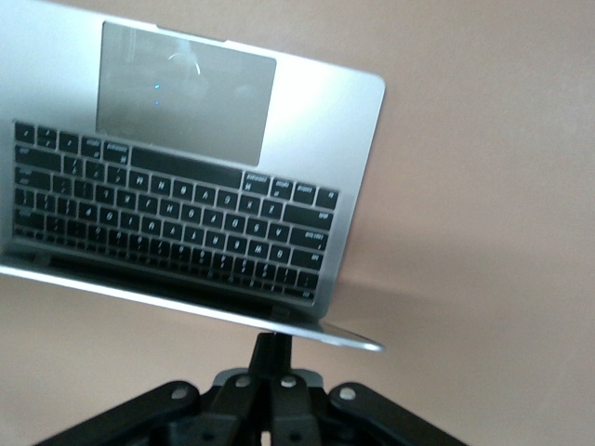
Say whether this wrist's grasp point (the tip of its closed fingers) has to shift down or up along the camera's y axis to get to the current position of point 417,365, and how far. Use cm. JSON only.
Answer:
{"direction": "down", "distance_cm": 7.4}

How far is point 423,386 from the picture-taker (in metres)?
0.345

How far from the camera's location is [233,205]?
0.299 metres

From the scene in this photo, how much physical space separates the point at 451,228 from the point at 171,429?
26.8 centimetres

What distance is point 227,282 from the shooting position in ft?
1.043

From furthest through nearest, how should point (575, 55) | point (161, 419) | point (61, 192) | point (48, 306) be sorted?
point (48, 306)
point (61, 192)
point (575, 55)
point (161, 419)

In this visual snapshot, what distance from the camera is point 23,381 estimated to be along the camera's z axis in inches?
14.39

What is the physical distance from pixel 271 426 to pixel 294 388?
24 mm

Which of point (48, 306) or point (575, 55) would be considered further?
point (48, 306)

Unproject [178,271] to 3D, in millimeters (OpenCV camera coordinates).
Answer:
(-108, 42, 317)

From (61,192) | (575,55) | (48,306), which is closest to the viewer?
(575,55)

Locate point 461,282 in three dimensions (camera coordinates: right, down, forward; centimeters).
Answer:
(14.3, 5.2, 31.7)

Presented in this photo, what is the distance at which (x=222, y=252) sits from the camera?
311 mm

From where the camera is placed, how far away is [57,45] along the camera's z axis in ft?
0.913

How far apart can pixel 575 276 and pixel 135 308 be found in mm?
399

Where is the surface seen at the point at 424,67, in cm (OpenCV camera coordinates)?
(9.6, -12.1, 27.6)

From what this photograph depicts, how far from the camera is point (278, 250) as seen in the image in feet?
1.011

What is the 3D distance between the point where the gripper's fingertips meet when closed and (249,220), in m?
0.155

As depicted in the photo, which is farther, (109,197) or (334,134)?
(109,197)

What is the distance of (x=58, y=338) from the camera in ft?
1.151

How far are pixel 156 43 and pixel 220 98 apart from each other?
0.208 ft

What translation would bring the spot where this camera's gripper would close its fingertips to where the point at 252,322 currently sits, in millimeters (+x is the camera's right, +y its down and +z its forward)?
(-29, 23, 138)

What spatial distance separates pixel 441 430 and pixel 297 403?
0.040 metres

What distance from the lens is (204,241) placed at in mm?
309

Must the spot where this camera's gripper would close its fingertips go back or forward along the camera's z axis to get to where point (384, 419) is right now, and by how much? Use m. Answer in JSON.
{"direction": "back", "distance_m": 0.067}

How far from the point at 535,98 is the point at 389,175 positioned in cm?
12.6
